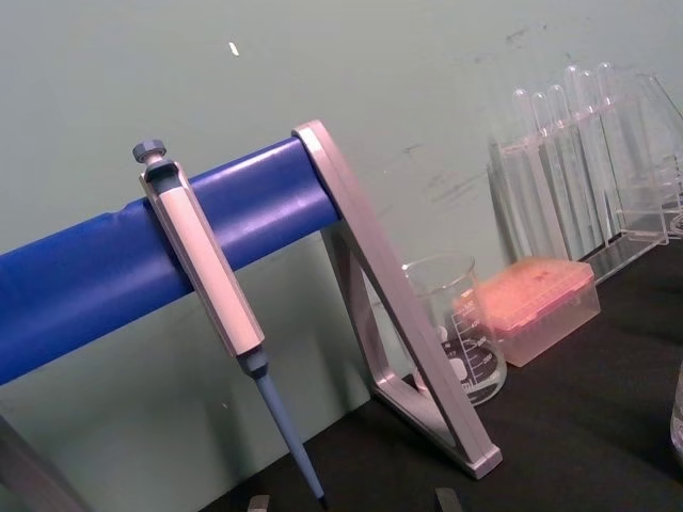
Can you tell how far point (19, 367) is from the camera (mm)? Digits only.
238
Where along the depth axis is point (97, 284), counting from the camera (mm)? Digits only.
248
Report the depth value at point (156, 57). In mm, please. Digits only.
379
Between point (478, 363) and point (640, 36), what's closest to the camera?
point (478, 363)
